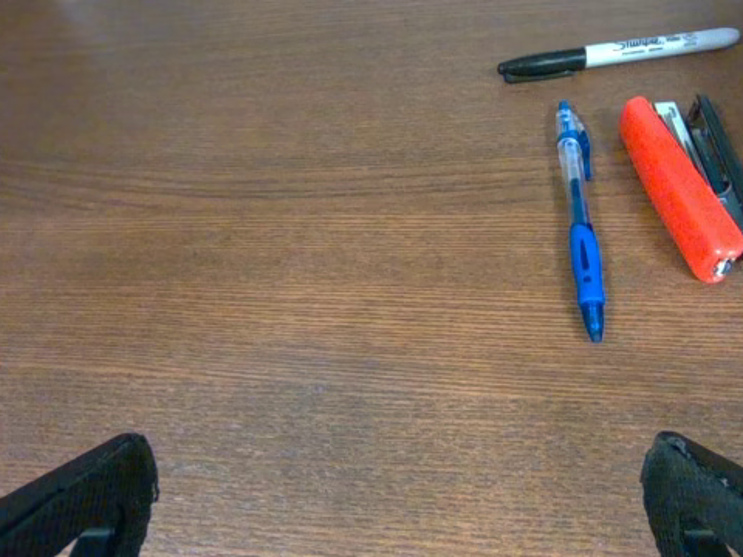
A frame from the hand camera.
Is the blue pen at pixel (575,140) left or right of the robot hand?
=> Right
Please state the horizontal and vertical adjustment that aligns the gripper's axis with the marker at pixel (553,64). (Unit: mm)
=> Right 87 millimeters, up 56 millimeters
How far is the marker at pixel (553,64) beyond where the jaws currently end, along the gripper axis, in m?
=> 0.251 meters
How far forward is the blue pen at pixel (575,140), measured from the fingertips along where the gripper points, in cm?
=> 19.4 centimeters
